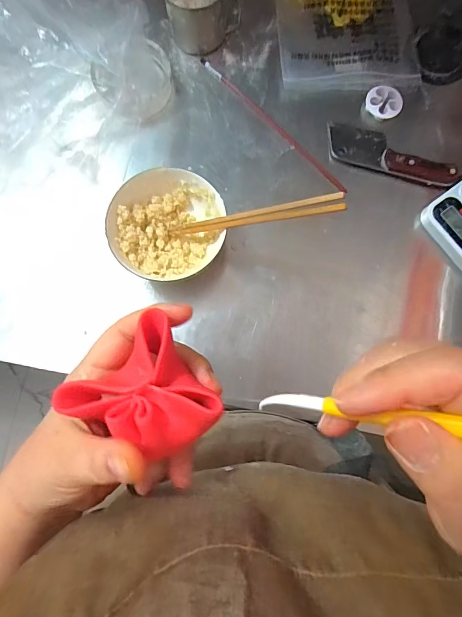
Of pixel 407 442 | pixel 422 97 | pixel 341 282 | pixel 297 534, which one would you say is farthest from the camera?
pixel 422 97

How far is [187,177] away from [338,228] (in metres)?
0.205

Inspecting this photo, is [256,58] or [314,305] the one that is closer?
[314,305]

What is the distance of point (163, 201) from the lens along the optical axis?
0.475 metres

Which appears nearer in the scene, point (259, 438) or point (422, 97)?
point (259, 438)

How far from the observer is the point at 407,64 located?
0.538 meters

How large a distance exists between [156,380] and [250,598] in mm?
93

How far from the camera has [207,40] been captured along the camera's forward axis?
1.760 feet

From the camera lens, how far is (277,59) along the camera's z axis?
0.542 m

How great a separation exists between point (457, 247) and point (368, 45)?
0.315 metres

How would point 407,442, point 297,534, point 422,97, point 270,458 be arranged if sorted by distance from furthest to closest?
1. point 422,97
2. point 270,458
3. point 297,534
4. point 407,442

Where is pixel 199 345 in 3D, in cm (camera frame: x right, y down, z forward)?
(-3.9, 4.7, 47.9)

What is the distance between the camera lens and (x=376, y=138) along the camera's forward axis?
0.521 metres

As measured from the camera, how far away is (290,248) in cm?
50.2

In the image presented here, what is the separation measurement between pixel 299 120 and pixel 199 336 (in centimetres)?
33.3

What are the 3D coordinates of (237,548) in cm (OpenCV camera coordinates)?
(0.2, 9.4, 15.0)

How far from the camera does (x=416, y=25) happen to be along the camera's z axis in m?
0.540

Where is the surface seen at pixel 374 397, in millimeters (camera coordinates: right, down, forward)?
(49, 30, 130)

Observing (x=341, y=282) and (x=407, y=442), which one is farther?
(x=341, y=282)

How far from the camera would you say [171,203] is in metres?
0.473

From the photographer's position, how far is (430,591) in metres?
0.154

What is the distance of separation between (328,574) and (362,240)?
413mm

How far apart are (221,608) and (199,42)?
2.055ft
